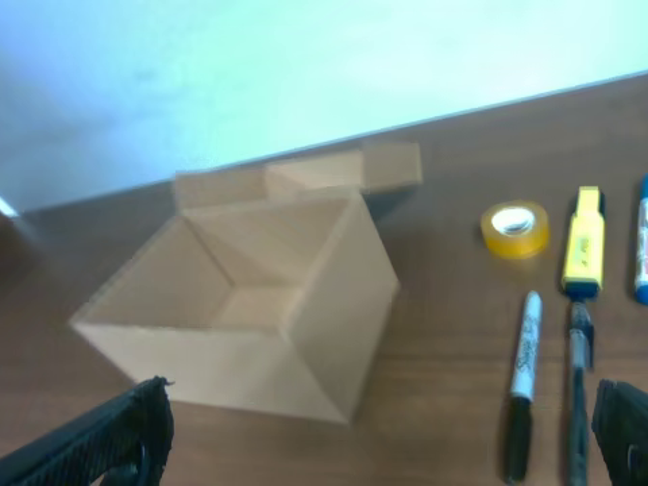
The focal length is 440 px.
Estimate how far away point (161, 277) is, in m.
0.384
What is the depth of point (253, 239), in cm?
40.0
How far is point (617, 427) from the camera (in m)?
0.086
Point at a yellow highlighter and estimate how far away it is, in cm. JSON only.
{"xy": [585, 251], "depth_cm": 33.2}
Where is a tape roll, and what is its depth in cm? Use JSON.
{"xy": [516, 230], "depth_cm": 37.9}
